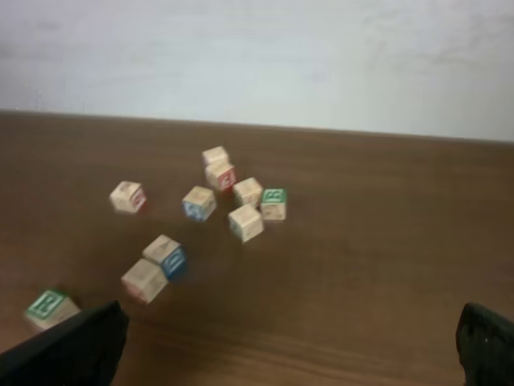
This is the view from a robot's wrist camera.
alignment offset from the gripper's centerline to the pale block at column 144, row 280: left 0.155 meters, down 0.165 meters
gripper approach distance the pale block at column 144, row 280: 0.220 meters
